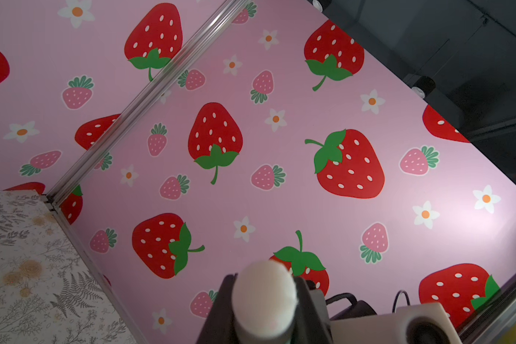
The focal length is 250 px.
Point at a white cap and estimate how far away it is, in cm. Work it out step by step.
Location: (265, 297)
Opposite edges: (231, 299), (297, 299)
Size in the image = 297 − 231 = 66 px
True size ≈ 1.8 cm
Depth = focal length × true size / size in the image = 250 × 1.8 / 66 = 6.8 cm
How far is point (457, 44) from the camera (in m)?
2.532
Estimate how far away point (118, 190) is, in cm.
73.2
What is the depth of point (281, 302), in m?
0.068
